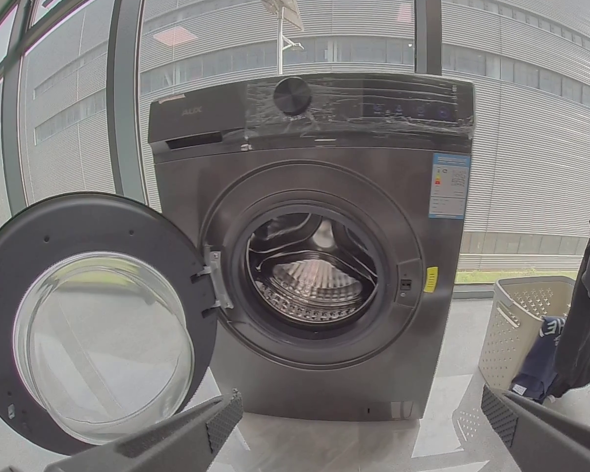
Report the depth value at the point at (203,212). Give it in millimetres.
Answer: 492mm
distance from the point at (203,212) to the point at (302,425)? Give it in millimetres.
Answer: 617mm
Find the depth of the point at (569,255). Give it in millimetres.
Answer: 943mm
What's the z-distance of the point at (342,261) from the camera? Give it in millimetres.
Answer: 755mm
Give an estimate of the distance between the point at (572,180) and the point at (569,255). Give it in millimetres.
Answer: 474mm
In this picture, how far from the camera is the point at (256,304)? Give it in millimetres.
Answer: 571mm
